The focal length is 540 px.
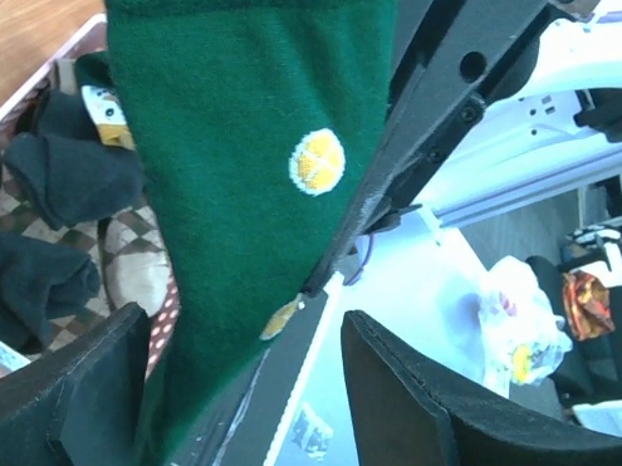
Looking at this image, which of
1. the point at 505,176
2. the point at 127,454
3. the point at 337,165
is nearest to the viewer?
the point at 127,454

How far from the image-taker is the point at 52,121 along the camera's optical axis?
37.4cm

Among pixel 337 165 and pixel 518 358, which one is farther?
pixel 518 358

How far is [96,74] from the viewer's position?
16.23 inches

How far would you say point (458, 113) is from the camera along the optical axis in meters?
0.195

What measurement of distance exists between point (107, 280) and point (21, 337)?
71mm

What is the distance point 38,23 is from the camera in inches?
19.26

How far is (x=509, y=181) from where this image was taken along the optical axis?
95.0 centimetres

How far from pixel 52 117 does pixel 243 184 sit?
0.315 metres

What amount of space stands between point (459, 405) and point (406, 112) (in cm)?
9.9

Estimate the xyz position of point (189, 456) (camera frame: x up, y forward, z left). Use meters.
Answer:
(-0.202, 0.477, 0.110)

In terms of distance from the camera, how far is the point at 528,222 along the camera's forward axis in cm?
413.4

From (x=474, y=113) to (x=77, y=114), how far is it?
29.8 cm

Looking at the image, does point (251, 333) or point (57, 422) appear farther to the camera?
point (251, 333)

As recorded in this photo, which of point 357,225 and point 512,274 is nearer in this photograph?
point 357,225

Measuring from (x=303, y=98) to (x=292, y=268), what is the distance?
0.040 m

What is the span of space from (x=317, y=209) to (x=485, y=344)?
3.175 ft

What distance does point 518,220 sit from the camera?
3.984 metres

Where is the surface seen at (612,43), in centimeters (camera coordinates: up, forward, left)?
(12.0, 36.9, -18.9)

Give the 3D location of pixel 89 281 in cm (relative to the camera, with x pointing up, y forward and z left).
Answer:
(-3.5, 37.1, 15.8)

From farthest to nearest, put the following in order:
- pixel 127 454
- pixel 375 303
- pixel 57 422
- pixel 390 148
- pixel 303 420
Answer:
pixel 375 303 > pixel 303 420 > pixel 390 148 > pixel 127 454 > pixel 57 422

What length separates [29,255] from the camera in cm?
34.7

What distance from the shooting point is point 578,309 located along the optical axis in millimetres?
2487
